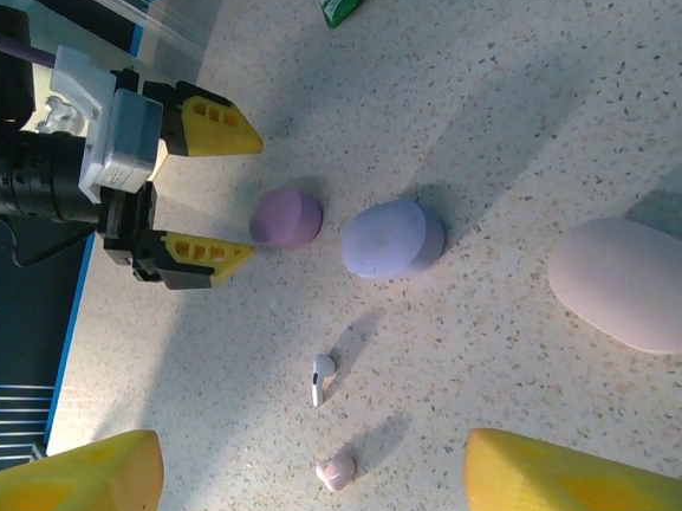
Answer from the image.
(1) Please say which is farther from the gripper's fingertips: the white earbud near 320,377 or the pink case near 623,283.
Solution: The white earbud.
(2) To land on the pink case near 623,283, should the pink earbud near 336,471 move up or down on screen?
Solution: Up.
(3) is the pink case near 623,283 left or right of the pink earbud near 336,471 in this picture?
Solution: Right.
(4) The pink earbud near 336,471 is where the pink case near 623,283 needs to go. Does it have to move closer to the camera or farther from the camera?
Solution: Farther.
